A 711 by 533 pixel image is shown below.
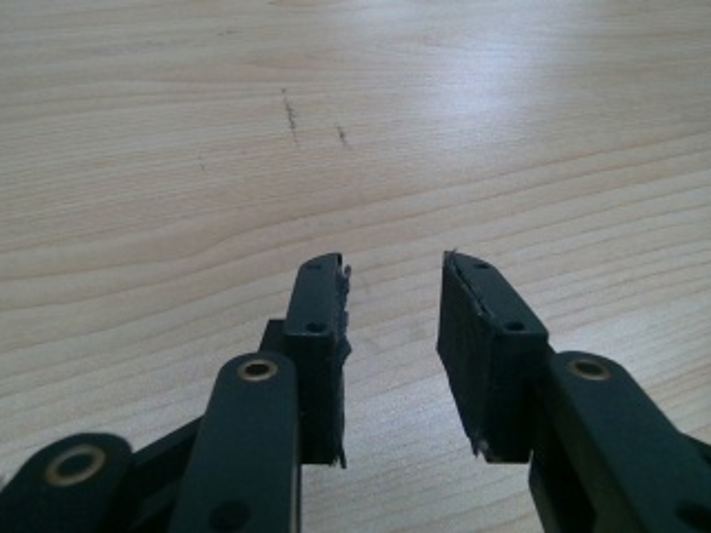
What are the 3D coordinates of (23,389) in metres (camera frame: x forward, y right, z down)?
(0.147, -0.104, 0.039)

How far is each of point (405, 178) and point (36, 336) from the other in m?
0.15

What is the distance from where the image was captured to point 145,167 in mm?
200

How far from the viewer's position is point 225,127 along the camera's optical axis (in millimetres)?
217

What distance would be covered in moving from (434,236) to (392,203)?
2.3 centimetres

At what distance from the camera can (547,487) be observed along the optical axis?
0.07 metres

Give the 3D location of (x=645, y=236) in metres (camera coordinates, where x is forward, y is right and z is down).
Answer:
(0.200, 0.119, -0.012)

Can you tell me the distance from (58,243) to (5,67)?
0.391 ft

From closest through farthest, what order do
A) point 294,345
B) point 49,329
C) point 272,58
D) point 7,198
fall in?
point 294,345, point 49,329, point 7,198, point 272,58

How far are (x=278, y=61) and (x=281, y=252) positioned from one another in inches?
4.73

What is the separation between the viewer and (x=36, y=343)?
155 mm

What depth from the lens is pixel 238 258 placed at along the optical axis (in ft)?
0.59

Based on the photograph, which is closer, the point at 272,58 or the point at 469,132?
the point at 469,132

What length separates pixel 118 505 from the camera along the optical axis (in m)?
0.05

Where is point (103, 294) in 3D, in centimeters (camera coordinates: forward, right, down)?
(16.7, -8.9, 1.0)

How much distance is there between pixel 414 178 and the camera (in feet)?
0.68

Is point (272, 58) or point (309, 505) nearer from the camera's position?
point (309, 505)

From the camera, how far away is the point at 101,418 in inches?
5.66

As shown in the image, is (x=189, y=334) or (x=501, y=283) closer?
(x=501, y=283)

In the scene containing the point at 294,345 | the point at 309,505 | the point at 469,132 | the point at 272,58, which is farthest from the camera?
the point at 272,58

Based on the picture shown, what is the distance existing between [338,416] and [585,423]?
0.04 meters

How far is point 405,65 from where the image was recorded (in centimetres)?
25.2
